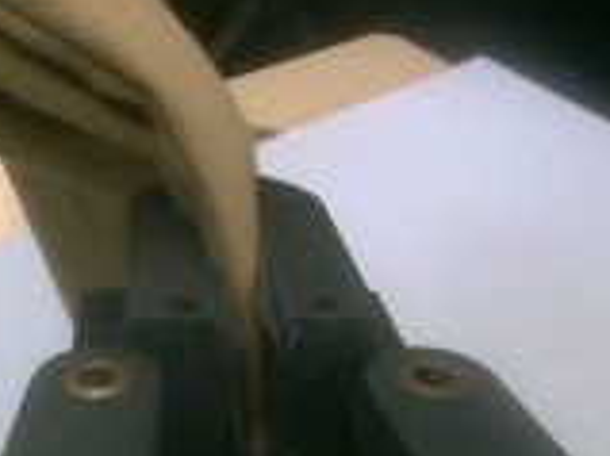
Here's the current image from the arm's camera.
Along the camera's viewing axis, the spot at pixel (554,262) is 55.8 centimetres out.
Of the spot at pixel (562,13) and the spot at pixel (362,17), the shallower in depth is the spot at pixel (562,13).
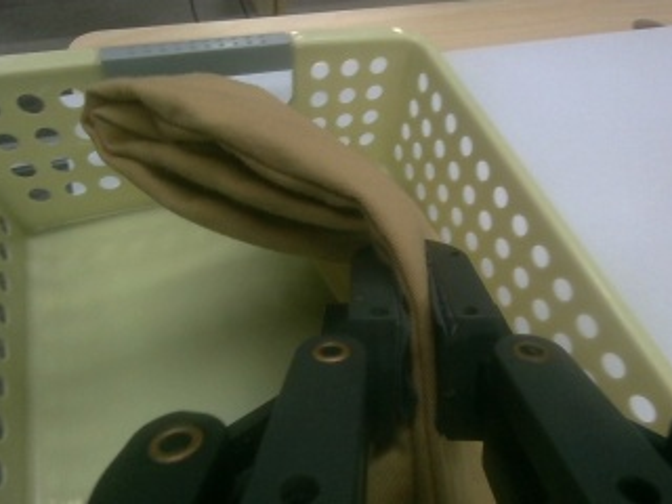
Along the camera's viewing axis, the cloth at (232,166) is 11.7 centimetres out.
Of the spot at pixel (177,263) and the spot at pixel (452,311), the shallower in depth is the spot at pixel (452,311).
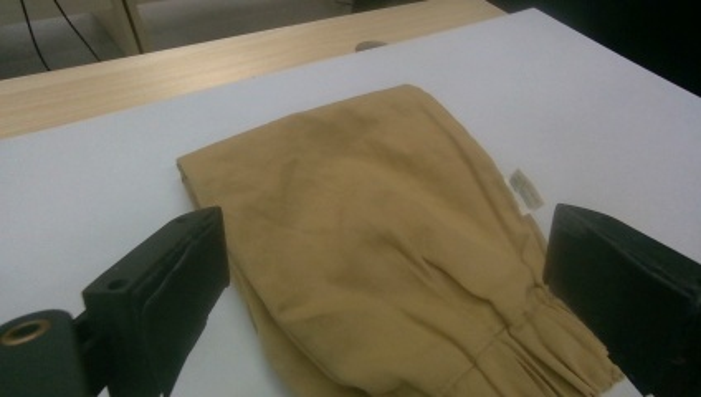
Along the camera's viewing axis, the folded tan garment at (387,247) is 18.1 centimetres out.
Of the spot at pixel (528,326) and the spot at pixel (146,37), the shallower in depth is the spot at pixel (528,326).
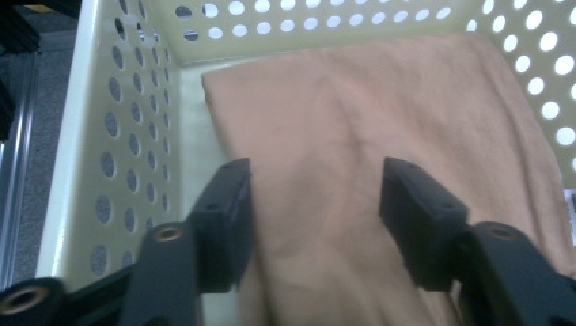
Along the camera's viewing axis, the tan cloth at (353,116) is 15.2 centimetres out.
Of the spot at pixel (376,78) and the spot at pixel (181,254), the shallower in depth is the spot at pixel (181,254).
